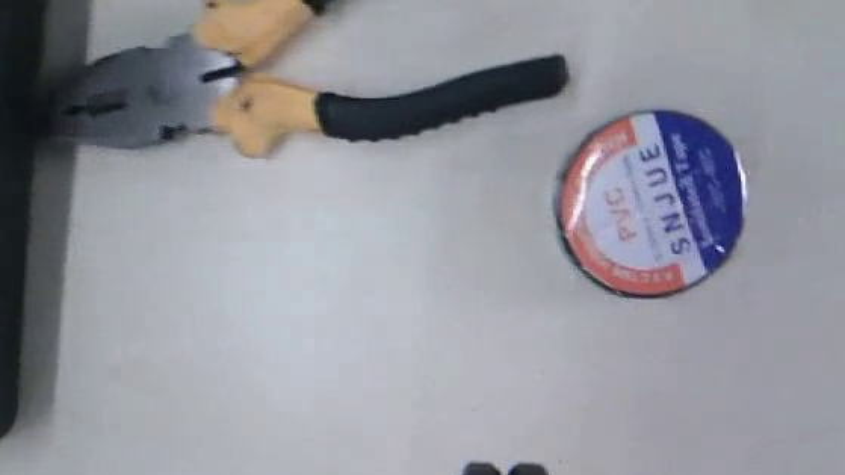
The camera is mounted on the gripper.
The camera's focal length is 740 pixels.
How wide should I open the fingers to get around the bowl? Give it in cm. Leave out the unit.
Not in the image.
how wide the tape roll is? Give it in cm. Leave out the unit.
5.3
